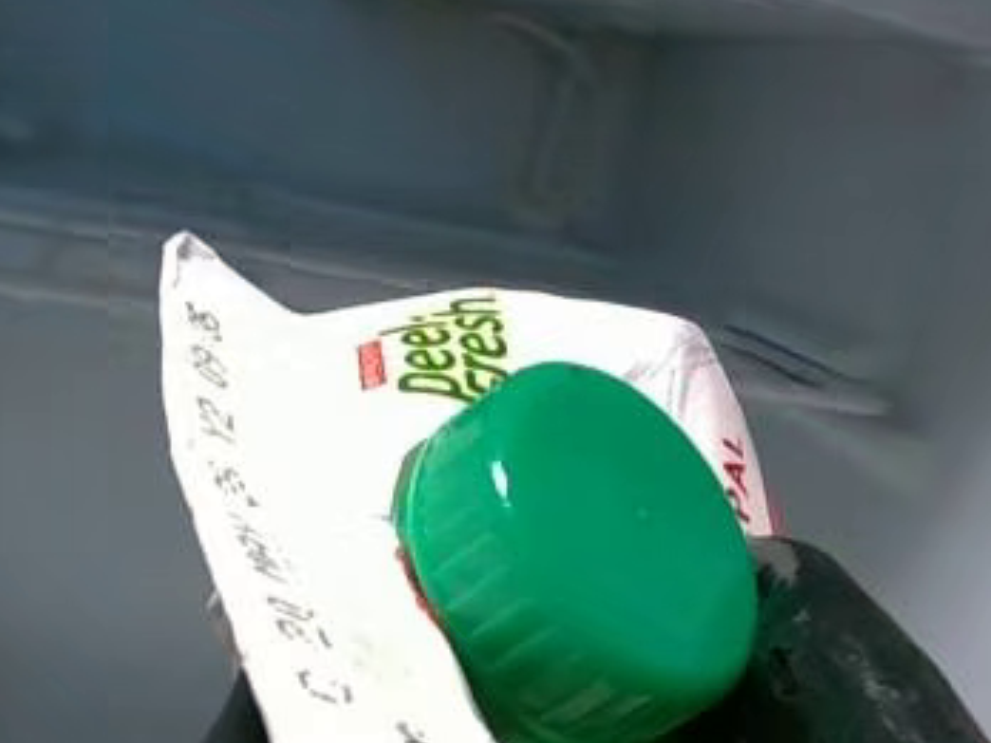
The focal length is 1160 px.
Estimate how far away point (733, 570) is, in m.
0.08
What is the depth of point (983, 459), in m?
0.32
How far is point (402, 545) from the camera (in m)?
0.08
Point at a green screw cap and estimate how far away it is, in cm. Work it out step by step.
Pixel: (570, 536)
Edge pixels: (495, 391), (669, 731)
Size in pixels = sqrt((669 - 495)**2 + (731 - 391)**2) = 382 px
Actual size ~ 2.5 cm
Depth = focal length * actual size / size in pixels = 1160 * 2.5 / 382 = 7.6 cm
